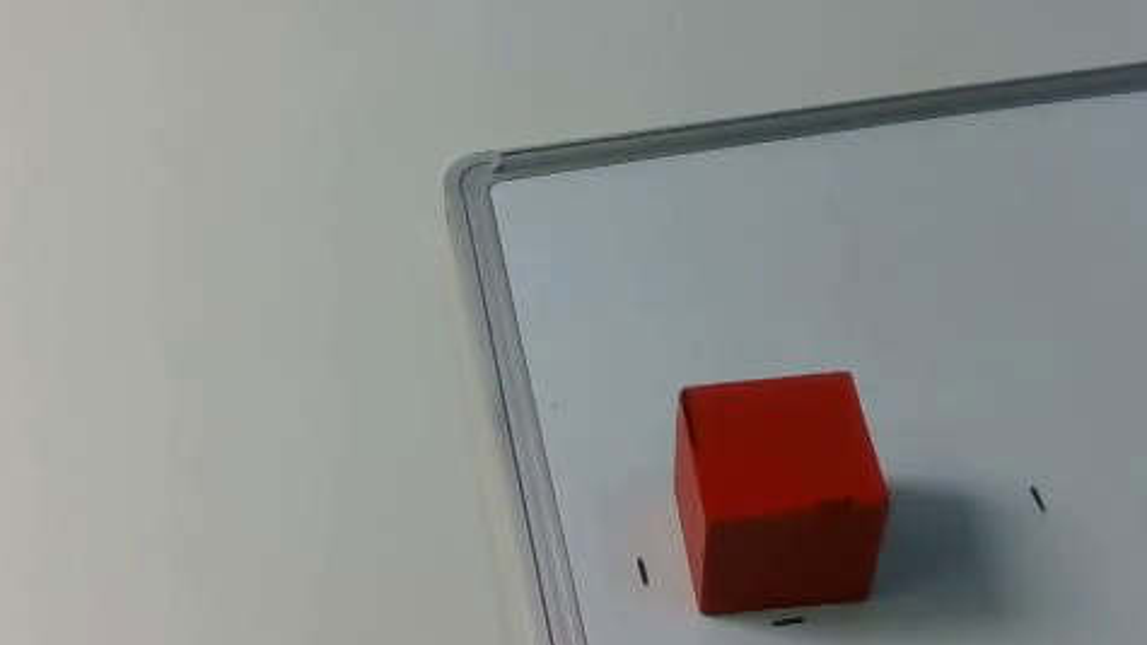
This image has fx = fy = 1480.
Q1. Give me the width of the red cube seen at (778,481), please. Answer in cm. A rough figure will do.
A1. About 6 cm

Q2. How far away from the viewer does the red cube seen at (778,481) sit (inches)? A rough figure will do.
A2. About 16 in

